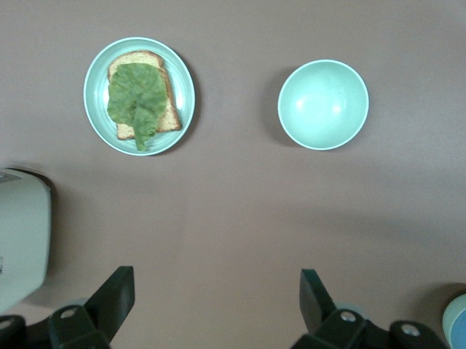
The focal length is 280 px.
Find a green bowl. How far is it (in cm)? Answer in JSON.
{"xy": [324, 97], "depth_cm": 46.9}
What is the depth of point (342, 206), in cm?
50.4
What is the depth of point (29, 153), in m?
0.549
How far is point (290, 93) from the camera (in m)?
0.453
